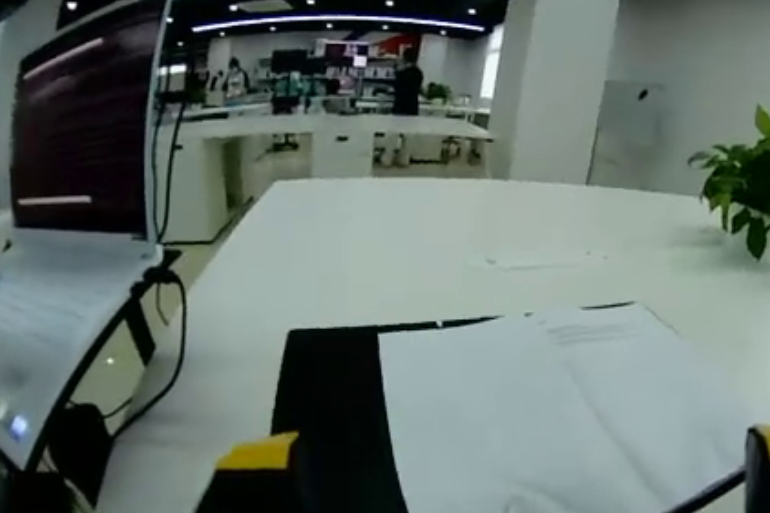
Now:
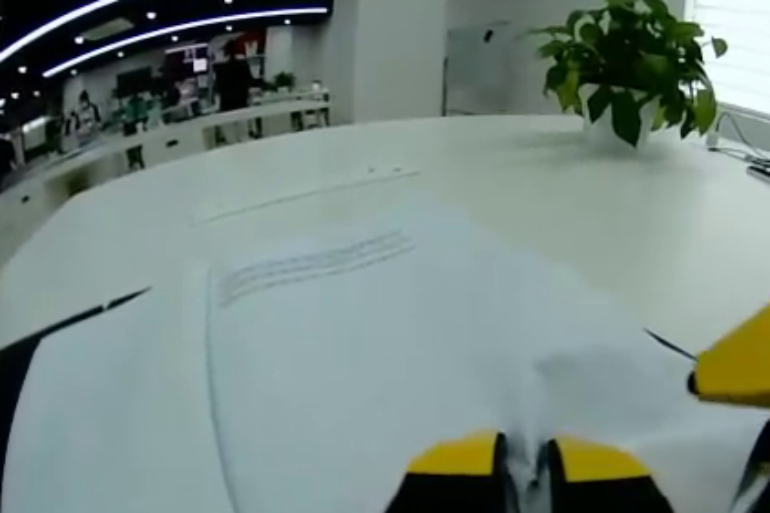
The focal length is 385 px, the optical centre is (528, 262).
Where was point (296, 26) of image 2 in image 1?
[451, 38]
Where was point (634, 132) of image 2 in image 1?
[760, 249]
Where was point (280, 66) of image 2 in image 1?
[434, 75]
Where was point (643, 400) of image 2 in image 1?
[734, 413]
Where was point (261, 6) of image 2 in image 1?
[421, 14]
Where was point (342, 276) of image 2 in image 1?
[615, 340]
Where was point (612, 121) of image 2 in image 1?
[746, 238]
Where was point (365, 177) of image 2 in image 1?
[587, 261]
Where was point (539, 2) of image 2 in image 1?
[690, 69]
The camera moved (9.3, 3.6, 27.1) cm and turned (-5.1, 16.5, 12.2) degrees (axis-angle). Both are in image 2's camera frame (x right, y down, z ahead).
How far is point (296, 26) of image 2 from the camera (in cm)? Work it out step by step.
Match in image 1: (451, 38)
Lens distortion: too large to triangulate
Estimated depth ~ 492.2 cm
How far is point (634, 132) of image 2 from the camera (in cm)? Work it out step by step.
Match in image 1: (760, 249)
Lens distortion: too large to triangulate
Estimated depth ~ 62.6 cm
